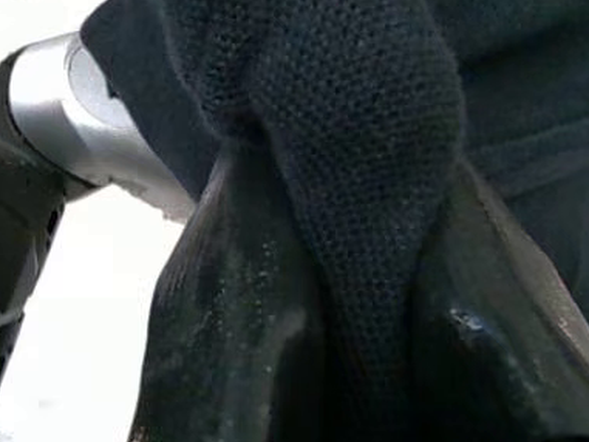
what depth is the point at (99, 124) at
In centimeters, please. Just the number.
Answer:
25.8
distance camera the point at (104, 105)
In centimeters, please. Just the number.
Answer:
25.9
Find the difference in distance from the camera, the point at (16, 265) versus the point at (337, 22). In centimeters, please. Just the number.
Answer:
18.0
